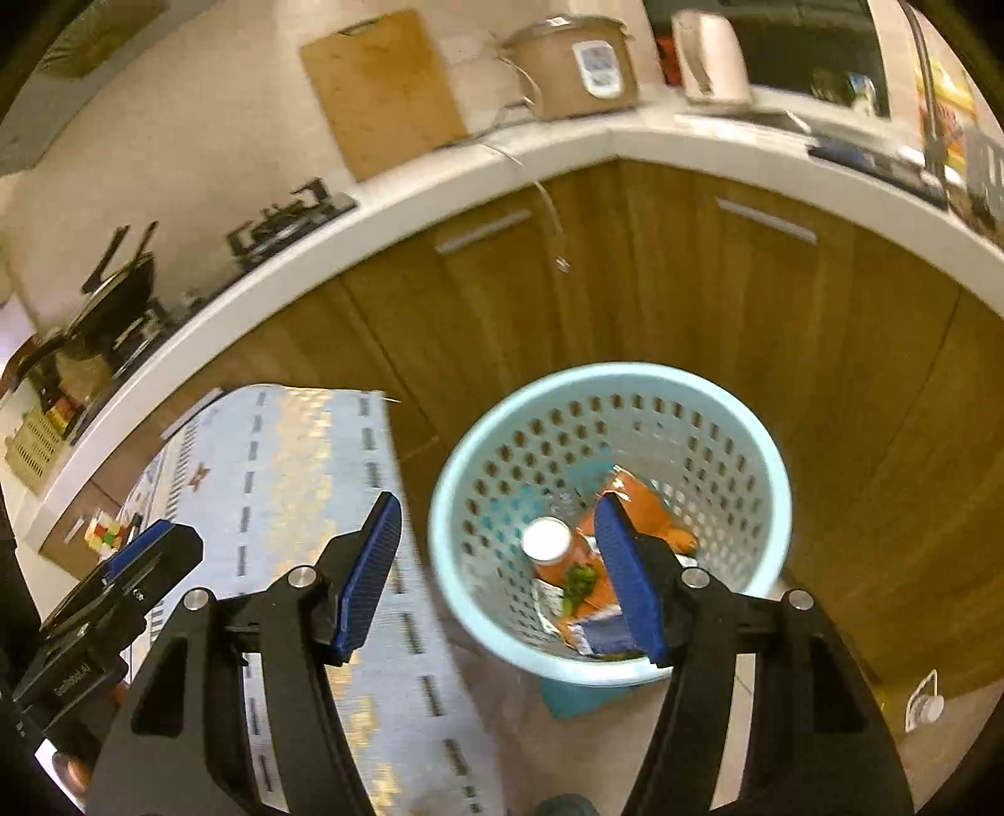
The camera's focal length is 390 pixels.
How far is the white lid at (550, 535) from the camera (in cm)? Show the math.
Actual size ≈ 5.2 cm
Endpoints: (531, 559), (562, 521)
Size in pixels = √((562 − 531)² + (559 − 521)²) = 49 px
Distance = focal length × actual size ÷ size in pixels = 390 × 5.2 ÷ 49 = 41.4 cm
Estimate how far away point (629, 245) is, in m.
0.606
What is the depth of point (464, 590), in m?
0.240
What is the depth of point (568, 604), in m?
0.372
